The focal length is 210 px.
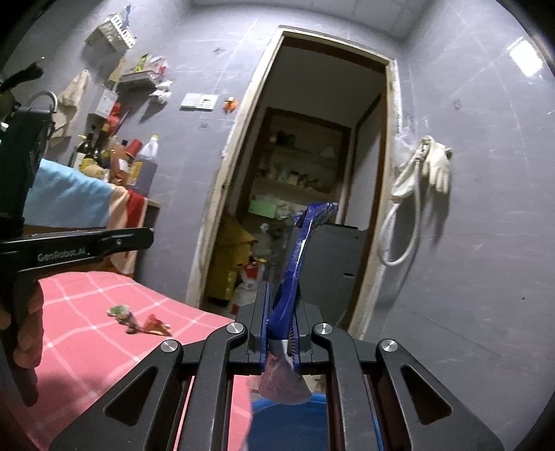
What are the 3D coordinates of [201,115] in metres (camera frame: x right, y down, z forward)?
(-0.328, -0.517, 0.811)

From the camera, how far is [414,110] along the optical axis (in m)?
0.823

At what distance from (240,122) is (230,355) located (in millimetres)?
925

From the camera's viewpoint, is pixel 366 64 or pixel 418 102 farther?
pixel 366 64

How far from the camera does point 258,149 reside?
206.6cm

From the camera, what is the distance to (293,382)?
7.2 cm

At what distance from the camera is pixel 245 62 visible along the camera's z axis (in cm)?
82.8

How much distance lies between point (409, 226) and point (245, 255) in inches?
50.34

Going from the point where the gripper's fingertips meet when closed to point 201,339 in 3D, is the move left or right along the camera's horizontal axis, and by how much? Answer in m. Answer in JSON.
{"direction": "left", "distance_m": 0.142}

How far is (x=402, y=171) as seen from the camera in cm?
72.7

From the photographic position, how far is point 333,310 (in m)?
1.174

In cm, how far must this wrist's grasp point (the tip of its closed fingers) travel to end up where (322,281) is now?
110.8

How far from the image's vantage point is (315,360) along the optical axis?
6.1cm

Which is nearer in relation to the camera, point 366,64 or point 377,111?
point 366,64

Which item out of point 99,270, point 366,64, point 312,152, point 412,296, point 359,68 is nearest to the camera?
point 99,270

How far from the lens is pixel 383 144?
0.920 metres

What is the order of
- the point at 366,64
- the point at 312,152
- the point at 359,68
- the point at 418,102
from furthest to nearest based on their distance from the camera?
the point at 312,152 → the point at 359,68 → the point at 366,64 → the point at 418,102

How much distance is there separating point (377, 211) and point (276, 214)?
117.6cm

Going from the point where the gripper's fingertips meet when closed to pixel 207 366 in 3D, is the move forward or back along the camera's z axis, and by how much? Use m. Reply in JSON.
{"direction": "back", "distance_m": 0.077}

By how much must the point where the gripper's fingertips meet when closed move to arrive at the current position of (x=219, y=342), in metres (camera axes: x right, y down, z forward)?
(-0.020, 0.002, -0.064)

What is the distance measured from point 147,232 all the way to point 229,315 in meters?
1.627

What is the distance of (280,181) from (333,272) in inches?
47.65

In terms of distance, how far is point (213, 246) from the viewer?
84.9 cm

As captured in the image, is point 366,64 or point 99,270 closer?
point 99,270

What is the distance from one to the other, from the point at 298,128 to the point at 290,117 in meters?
0.147

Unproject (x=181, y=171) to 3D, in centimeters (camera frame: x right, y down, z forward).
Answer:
(-39.1, -24.9, 80.2)

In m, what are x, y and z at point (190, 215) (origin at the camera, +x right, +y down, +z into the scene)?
(-0.335, -0.060, 0.801)
